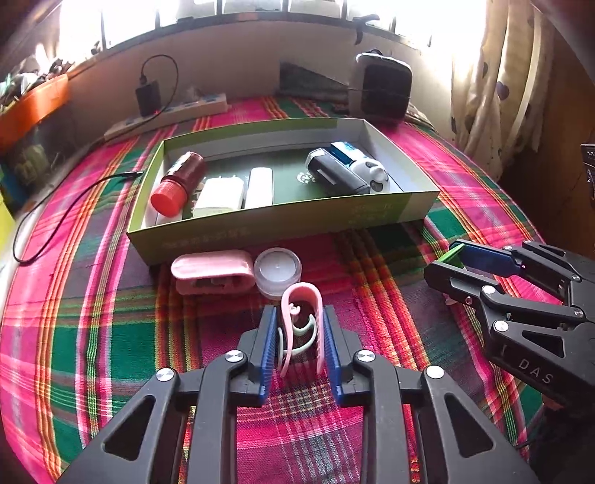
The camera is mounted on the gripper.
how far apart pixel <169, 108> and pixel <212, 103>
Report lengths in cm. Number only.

9.2

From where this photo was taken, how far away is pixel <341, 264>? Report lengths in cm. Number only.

15.4

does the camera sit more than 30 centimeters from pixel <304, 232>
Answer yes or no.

No.

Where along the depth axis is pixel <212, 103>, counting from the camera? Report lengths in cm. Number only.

32.6

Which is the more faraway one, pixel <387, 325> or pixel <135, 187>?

pixel <135, 187>

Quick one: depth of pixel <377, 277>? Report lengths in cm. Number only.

14.9

